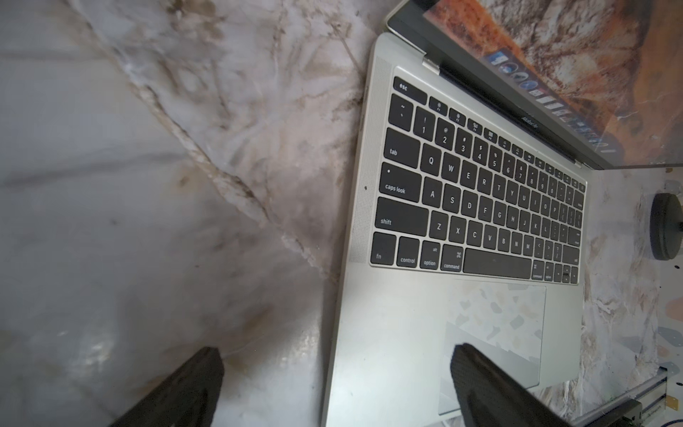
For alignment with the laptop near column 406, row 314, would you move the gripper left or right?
right

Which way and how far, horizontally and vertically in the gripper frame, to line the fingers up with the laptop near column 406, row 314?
right 1.6 inches, then down 0.9 inches

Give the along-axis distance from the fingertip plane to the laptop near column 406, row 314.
1.6 inches

